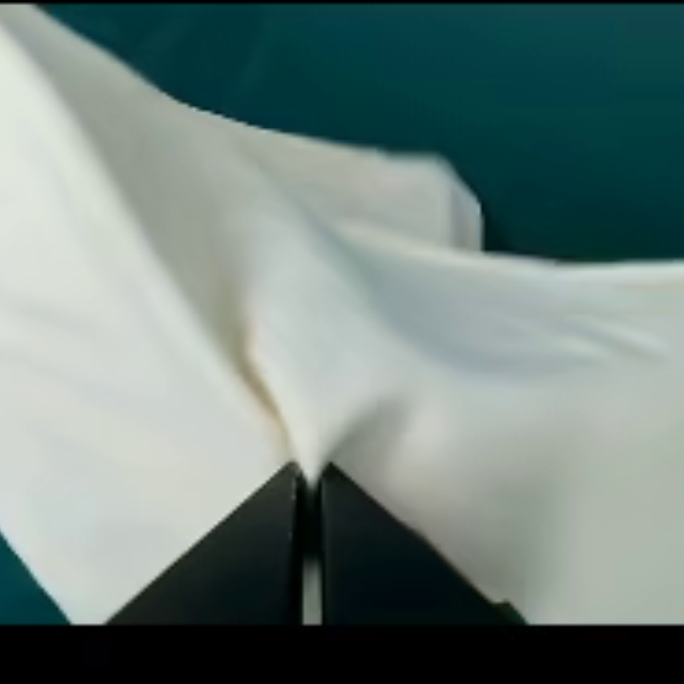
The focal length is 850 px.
At what distance from the camera does the surface at (404, 549) appear?
A) 128 mm
B) 65 mm
C) 249 mm
A
Under 200 mm from the camera, the surface at (367, 582)?
A) Yes
B) No
A
From this vantage point, how far off is the surface at (382, 586)?
A) 115 mm
B) 172 mm
C) 380 mm
D) 255 mm
A
Give me the range from the camera to the surface at (386, 563).
A) 122 mm
B) 69 mm
A
